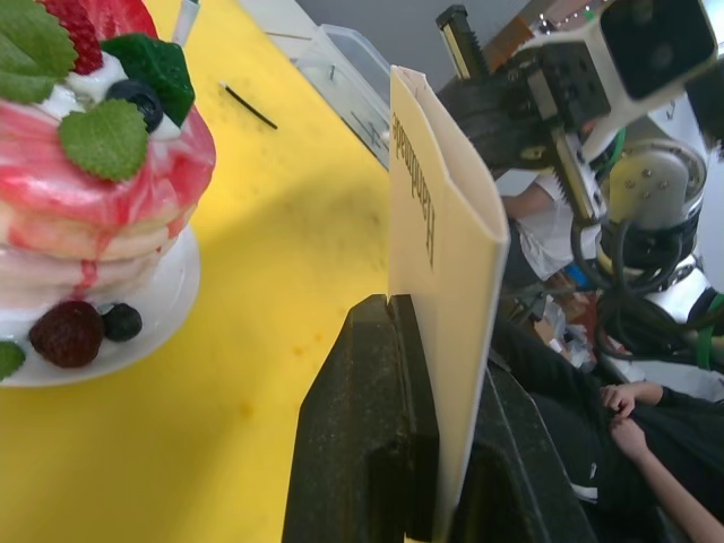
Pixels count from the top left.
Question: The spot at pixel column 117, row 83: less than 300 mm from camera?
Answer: Yep

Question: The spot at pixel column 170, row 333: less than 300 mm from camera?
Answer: Yep

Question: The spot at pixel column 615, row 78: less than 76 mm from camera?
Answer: Nope

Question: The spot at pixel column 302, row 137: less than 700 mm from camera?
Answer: Yep

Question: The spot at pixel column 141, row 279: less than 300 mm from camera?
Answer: Yep

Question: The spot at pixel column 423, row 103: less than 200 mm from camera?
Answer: Yep

